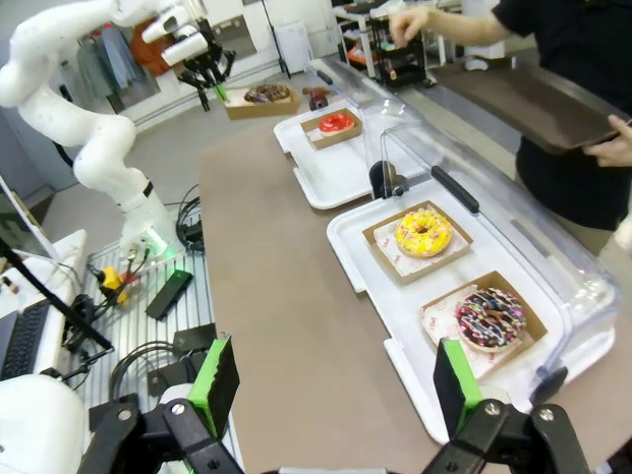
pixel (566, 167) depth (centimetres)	57.9
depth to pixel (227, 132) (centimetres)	306.4
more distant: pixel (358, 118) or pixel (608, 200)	pixel (358, 118)
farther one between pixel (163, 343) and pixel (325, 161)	pixel (325, 161)
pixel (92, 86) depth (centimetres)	308.8
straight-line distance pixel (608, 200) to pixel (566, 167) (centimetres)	11.0
